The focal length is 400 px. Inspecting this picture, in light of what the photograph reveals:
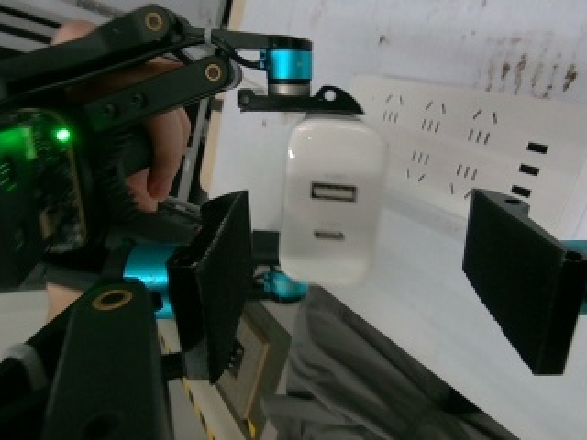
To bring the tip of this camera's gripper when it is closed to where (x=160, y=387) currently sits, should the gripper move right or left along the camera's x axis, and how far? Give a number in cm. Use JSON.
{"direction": "left", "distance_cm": 3.3}

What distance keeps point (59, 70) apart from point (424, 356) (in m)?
0.31

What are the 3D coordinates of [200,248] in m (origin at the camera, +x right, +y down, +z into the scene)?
(-0.018, 0.005, 0.078)

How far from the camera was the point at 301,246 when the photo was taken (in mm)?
119

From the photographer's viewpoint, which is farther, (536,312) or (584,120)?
(584,120)

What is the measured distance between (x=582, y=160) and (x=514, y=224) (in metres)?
0.18

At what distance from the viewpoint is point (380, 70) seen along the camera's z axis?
0.38 metres

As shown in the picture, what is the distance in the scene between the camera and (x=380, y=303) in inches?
14.29

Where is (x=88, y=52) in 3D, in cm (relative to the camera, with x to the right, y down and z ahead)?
(-6.3, -5.2, 12.8)

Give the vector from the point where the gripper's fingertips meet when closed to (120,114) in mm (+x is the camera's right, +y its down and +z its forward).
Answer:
(-73, -41, 24)

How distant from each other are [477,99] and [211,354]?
262 mm

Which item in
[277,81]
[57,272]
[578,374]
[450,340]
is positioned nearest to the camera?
[277,81]

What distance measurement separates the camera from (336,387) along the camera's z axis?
50.5cm

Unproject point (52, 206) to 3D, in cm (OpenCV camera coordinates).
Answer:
(-8.0, -0.5, 13.8)

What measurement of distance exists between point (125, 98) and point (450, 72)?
271 mm

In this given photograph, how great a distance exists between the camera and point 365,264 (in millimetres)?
118

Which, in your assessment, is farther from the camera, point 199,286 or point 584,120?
point 584,120

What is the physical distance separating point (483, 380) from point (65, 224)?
0.28m

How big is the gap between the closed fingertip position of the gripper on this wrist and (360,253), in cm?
0.7

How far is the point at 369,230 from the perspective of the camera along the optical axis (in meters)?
0.11

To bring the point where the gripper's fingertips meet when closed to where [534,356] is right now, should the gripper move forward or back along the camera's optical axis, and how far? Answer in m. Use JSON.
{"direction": "back", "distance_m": 0.036}

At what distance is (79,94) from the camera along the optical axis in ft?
0.46

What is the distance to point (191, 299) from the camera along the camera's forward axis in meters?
0.07

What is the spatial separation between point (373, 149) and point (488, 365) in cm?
24.6

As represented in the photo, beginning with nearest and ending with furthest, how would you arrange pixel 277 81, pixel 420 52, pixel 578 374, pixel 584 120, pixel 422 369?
pixel 277 81
pixel 584 120
pixel 578 374
pixel 420 52
pixel 422 369

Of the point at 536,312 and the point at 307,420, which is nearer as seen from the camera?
the point at 536,312

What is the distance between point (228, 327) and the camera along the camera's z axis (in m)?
0.09
